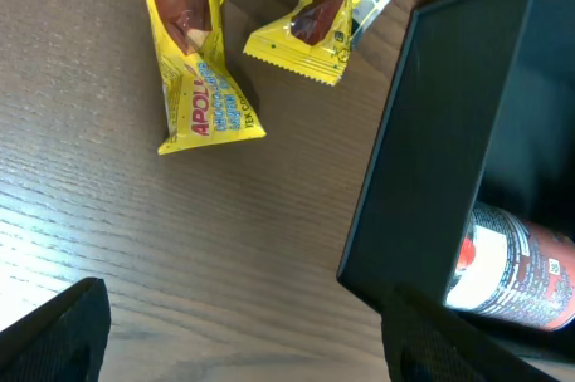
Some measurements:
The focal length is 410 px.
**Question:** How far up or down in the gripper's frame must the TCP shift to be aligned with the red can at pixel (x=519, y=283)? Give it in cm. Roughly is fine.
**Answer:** down by 8 centimeters

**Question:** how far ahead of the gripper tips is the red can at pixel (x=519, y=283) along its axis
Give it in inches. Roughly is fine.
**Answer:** ~4 inches

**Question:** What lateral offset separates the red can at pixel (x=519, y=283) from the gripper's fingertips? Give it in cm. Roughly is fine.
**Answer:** right by 14 centimeters

